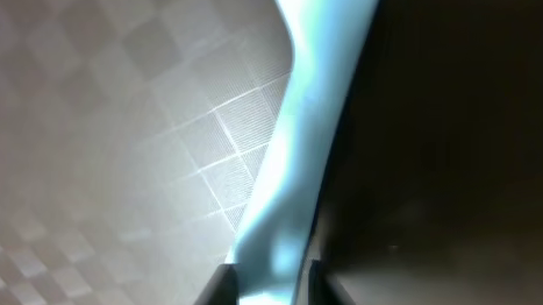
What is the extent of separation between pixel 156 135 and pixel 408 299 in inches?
3.08

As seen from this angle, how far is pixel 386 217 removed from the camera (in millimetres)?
90

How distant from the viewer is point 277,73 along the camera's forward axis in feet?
0.27

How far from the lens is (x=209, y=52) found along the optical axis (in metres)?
0.09

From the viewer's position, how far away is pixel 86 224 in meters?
0.12

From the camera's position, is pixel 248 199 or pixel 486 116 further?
pixel 248 199

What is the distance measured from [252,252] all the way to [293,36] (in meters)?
0.06

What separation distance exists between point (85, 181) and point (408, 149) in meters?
0.09

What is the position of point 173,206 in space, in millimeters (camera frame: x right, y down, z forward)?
(-27, 15, 105)

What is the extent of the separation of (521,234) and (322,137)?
0.162 feet

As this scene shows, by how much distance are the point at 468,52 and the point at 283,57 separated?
3.7 cm

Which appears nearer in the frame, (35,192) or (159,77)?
(159,77)

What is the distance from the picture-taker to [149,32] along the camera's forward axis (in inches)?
3.44

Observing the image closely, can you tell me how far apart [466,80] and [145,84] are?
0.07 m

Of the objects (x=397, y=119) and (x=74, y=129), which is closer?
(x=397, y=119)

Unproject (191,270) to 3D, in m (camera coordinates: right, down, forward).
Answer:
(-0.024, 0.035, 0.113)

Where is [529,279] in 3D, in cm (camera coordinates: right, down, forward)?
(6.1, 3.0, 8.6)

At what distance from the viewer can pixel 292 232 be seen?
95 mm

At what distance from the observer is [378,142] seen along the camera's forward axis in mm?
83

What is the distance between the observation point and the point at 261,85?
8.5 cm

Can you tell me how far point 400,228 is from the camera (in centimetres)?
9.0
